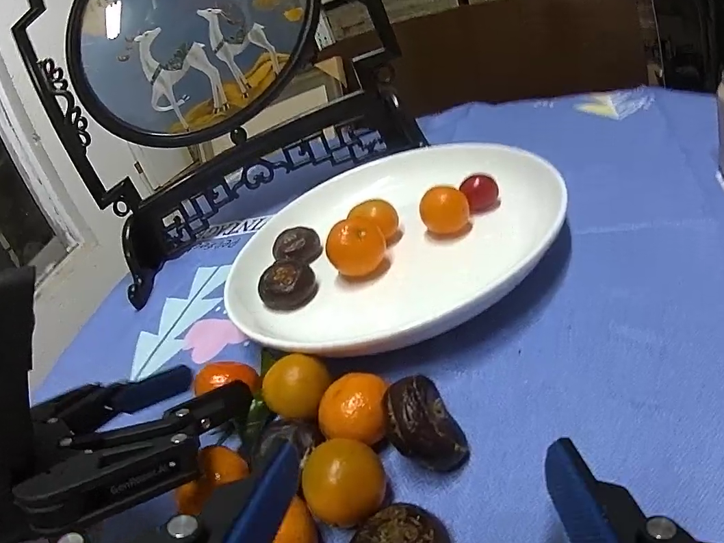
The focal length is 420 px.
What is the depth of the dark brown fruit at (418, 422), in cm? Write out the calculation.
Physical size ≈ 4.3 cm
Edges: (394, 382), (447, 470)
Size in pixels = √((447 - 394)² + (470 - 382)²) = 103 px
Distance from the camera = focal length × physical size / size in pixels = 420 × 4.3 / 103 = 17.5 cm
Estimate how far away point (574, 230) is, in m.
0.276
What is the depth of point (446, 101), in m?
1.040
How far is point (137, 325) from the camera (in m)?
0.385
